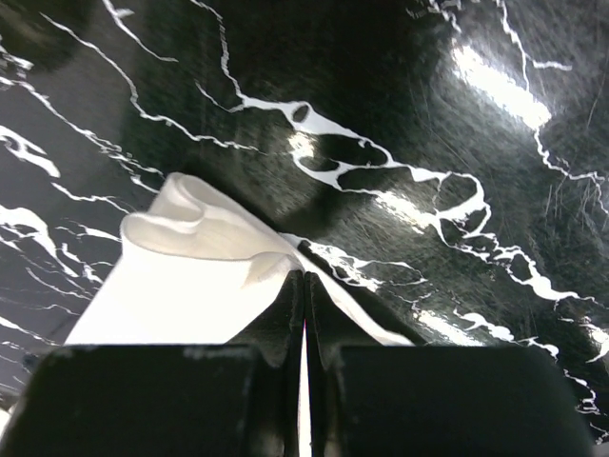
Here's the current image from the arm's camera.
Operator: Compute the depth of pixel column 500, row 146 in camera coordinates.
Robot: 0.121 m.
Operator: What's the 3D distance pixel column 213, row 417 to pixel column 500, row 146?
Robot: 0.123 m.
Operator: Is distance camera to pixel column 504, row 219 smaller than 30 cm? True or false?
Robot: True.
